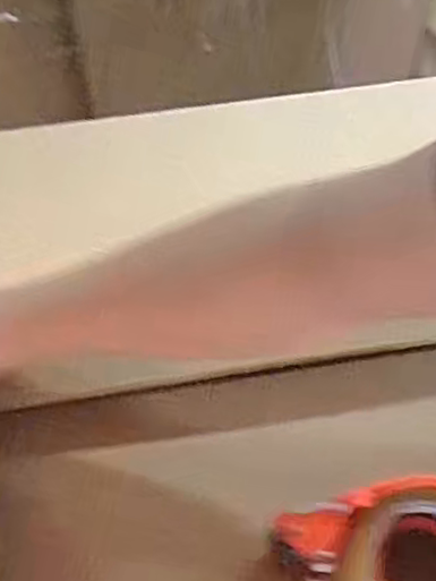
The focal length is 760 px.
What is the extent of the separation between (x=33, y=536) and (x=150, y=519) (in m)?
0.080

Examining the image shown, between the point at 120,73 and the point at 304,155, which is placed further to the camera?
the point at 120,73

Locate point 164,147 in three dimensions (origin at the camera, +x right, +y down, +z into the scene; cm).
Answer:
(-5.8, -15.7, 82.9)

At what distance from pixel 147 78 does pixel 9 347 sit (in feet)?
3.438

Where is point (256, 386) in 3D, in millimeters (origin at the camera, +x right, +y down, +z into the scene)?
(31, 75, 600)

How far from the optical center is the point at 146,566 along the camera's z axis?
1.722 feet

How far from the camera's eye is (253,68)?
1.589 m

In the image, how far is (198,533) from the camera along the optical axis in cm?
53.6

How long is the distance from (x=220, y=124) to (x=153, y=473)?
40.6 centimetres

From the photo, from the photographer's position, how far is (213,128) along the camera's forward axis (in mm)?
815

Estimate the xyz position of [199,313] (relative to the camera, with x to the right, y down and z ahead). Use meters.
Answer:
(-0.012, 0.015, 0.503)

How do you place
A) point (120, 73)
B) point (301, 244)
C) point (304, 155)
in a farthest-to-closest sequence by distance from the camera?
point (120, 73) → point (304, 155) → point (301, 244)

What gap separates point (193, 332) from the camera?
514 millimetres

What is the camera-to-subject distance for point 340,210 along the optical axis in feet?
1.466

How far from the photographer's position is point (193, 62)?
4.815 feet

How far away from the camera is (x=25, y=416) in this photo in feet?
1.893

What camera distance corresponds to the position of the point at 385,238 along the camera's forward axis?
0.459m

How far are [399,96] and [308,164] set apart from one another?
0.122 metres

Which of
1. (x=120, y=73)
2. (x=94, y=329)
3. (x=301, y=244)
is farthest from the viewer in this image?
(x=120, y=73)

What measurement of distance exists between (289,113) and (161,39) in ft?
2.214

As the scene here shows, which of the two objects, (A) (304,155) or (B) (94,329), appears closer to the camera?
(B) (94,329)

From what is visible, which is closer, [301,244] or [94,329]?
[301,244]

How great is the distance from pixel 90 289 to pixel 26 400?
12.9 centimetres
